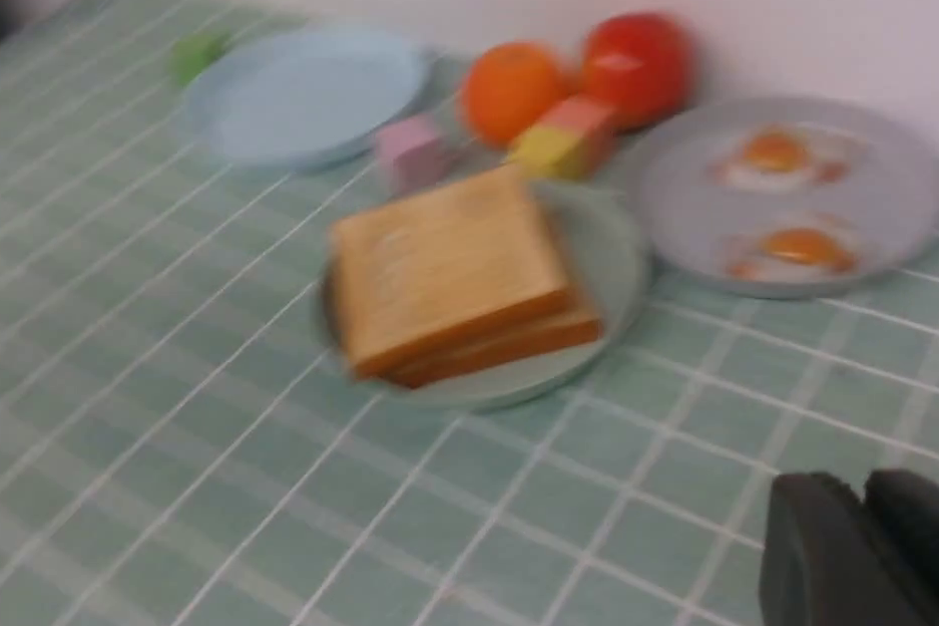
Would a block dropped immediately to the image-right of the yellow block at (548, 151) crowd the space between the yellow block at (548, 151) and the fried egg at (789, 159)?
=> Yes
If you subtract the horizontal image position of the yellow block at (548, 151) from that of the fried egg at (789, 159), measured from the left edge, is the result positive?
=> Yes
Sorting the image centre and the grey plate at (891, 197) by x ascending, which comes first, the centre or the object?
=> The centre
